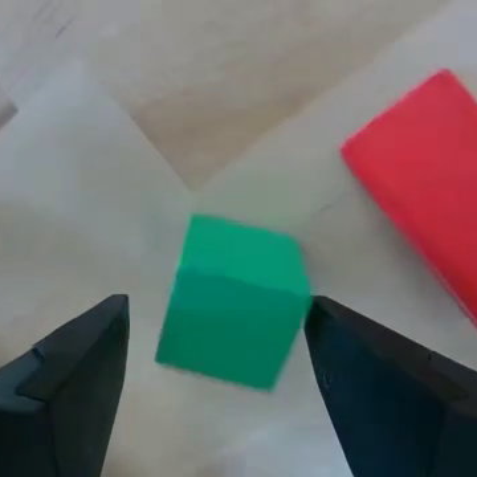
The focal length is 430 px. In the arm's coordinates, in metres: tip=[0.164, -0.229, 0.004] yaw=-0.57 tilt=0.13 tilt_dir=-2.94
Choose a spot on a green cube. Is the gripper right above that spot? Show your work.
Green cube: pixel (233, 302)
Where the gripper would land: (225, 317)
Error right in the picture ~ 0.002 m
Error up in the picture ~ 0.011 m
Picture right, in the arm's axes = (cos(yaw), sin(yaw)) = (cos(-0.57), sin(-0.57)) = (0.842, -0.540)
Picture up, in the arm's axes = (-sin(yaw), cos(yaw)) = (0.540, 0.842)
Move = error right * picture right + error up * picture up = 0.002 * (0.842, -0.540) + 0.011 * (0.540, 0.842) = (0.008, 0.008) m
New position = tip + move = (0.164, -0.229) + (0.008, 0.008) = (0.172, -0.221) m
Length of the move = sqrt(0.008**2 + 0.008**2) = 0.011 m
Lined up (within 0.02 m)? 0.011 < 0.02, so yes
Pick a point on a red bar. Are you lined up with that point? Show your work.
Red bar: pixel (475, 206)
Where the gripper would land: (225, 317)
Error right in the picture ~ 0.056 m
Error up in the picture ~ 0.030 m
Picture right, in the arm's axes = (cos(yaw), sin(yaw)) = (cos(-0.57), sin(-0.57)) = (0.842, -0.540)
Picture up, in the arm's axes = (-sin(yaw), cos(yaw)) = (0.540, 0.842)
Move = error right * picture right + error up * picture up = 0.056 * (0.842, -0.540) + 0.030 * (0.540, 0.842) = (0.063, -0.005) m
New position = tip + move = (0.164, -0.229) + (0.063, -0.005) = (0.227, -0.234) m
Length of the move = sqrt(0.063**2 + (-0.005)**2) = 0.063 m
Lined up (within 0.02 m)? 0.063 >= 0.02, so no
